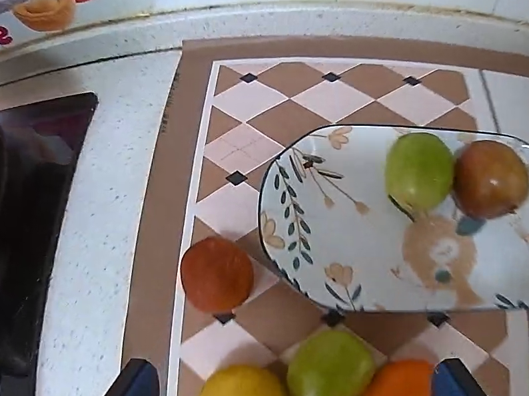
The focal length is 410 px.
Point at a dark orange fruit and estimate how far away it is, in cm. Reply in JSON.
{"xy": [217, 273], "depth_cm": 27.3}
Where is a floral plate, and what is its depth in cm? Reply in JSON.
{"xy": [337, 265], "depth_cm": 31.2}
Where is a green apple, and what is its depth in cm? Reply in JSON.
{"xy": [418, 170], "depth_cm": 28.3}
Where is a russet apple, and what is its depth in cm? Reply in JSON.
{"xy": [492, 179], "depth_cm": 27.3}
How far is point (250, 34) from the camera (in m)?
0.40
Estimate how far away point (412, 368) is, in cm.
25.3
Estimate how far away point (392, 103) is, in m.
0.37
